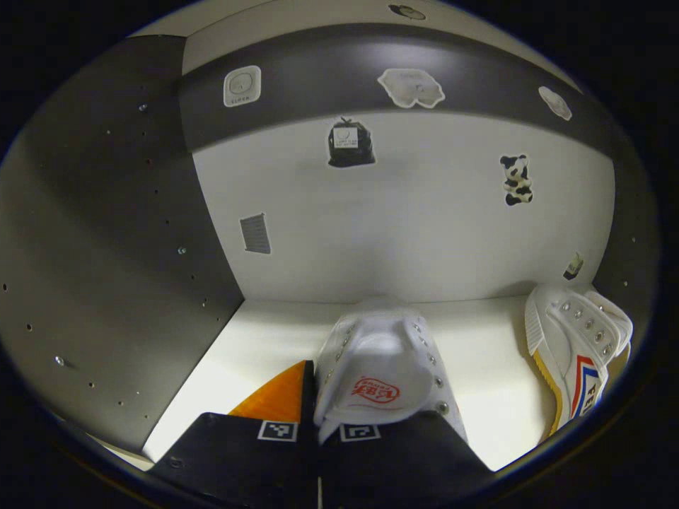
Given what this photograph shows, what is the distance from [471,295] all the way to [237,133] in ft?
0.92

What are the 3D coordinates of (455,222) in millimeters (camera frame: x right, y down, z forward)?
(96, -30, 167)

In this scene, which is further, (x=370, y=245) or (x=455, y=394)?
(x=370, y=245)

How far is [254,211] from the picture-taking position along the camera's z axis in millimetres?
193

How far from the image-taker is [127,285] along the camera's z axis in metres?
0.10

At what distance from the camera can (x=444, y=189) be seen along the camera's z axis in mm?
153

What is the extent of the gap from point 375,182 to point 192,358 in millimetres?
237

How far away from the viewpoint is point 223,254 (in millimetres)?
223

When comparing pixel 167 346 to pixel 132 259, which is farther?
pixel 167 346

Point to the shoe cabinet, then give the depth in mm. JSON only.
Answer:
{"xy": [395, 233], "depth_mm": 184}

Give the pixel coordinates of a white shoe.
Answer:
(380, 368)

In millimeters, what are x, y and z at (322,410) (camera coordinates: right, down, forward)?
(-5, 79, 79)

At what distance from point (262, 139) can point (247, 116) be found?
0.03m

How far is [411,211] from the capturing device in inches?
6.69

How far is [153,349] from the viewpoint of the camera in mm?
117

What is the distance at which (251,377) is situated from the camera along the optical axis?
155 mm

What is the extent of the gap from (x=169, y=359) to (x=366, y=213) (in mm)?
219

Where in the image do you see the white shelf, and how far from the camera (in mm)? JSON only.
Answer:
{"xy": [261, 339], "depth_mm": 197}

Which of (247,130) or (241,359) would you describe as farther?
(241,359)

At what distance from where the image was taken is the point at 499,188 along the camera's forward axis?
140 mm
